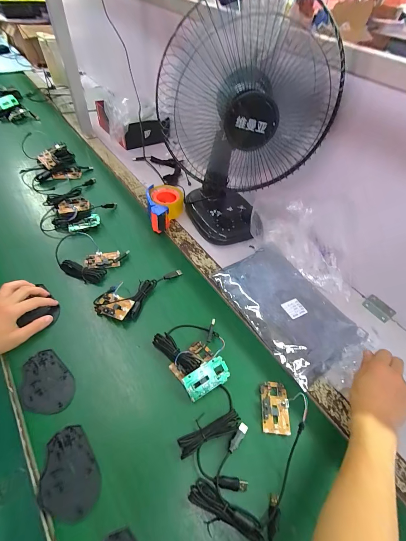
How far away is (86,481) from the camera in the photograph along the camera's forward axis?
1.162ft

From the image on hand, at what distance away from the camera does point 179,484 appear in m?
0.36

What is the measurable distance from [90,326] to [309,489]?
452 millimetres

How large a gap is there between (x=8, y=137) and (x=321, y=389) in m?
1.42

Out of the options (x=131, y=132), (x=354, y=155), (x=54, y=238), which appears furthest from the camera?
(x=131, y=132)

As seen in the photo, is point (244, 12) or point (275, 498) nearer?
point (275, 498)

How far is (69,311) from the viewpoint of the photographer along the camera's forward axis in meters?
0.52

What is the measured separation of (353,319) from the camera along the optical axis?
56.3 cm

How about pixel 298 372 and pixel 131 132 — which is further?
pixel 131 132

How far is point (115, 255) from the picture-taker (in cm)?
62.4

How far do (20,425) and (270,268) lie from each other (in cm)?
55.4

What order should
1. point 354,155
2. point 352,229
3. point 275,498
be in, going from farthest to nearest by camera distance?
point 352,229 → point 354,155 → point 275,498

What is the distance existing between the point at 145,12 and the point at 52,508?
125.9 cm

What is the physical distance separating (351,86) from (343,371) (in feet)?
1.69

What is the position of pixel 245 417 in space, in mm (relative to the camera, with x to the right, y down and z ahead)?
(72, 246, 425)

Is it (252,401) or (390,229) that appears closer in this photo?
(252,401)

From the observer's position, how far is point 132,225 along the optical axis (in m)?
0.71

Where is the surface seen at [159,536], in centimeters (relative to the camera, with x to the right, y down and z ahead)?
(-5.6, 34.1, 32.6)

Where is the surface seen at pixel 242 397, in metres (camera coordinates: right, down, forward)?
(0.069, 0.223, 0.445)

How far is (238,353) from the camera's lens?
1.617 ft

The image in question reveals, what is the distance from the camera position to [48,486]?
34.7 cm

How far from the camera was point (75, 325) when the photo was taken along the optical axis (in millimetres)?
502

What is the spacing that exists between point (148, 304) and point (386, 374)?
43.7cm
